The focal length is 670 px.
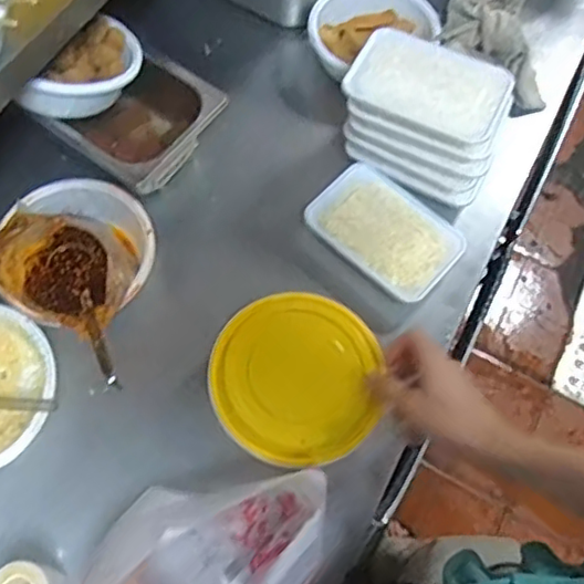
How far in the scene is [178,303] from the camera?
77.0 centimetres

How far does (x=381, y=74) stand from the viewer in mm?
711

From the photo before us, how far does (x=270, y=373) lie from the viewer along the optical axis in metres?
0.647

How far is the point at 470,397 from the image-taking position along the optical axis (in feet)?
1.857

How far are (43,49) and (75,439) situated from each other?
0.415 metres

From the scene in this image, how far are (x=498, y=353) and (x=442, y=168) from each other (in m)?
0.952

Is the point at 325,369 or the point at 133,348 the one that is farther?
the point at 133,348

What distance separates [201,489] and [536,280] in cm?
120.5

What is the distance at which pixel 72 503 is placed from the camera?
67.3 centimetres

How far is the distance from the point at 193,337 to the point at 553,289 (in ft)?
3.883

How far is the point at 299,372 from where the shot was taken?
0.652 metres

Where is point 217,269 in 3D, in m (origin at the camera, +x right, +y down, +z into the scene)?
(-0.089, -0.027, 0.780)

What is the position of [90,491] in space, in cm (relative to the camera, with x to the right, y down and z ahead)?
(-20.8, 20.4, 68.7)

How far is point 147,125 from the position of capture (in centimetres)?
81.4

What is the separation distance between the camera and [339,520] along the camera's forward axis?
0.642 meters

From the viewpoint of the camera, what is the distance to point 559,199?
1785 millimetres

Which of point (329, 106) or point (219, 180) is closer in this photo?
point (219, 180)

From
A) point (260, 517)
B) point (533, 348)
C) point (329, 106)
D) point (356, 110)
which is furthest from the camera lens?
point (533, 348)

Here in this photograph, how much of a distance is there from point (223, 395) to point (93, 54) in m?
0.415

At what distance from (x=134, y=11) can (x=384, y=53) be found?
1.040ft

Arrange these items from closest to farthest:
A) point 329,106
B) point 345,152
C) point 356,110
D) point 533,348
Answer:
point 356,110 → point 345,152 → point 329,106 → point 533,348

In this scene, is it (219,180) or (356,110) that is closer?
(356,110)

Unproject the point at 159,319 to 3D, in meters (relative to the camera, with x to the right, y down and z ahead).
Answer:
(-0.153, 0.031, 0.763)
